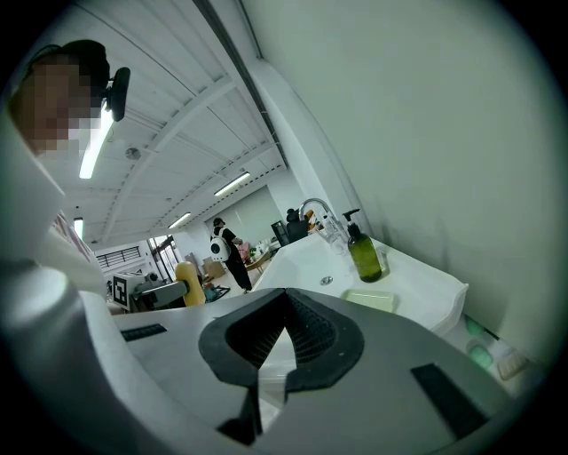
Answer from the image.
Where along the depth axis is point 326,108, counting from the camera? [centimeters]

Its depth is about 57.7 centimeters.

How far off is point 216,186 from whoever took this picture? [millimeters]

Maybe 3841 millimeters.

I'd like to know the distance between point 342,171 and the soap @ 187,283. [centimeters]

approx 93.4 centimeters

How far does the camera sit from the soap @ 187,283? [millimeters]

Roughly 187 millimeters from the viewpoint.

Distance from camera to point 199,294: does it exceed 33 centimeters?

no

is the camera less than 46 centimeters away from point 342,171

no

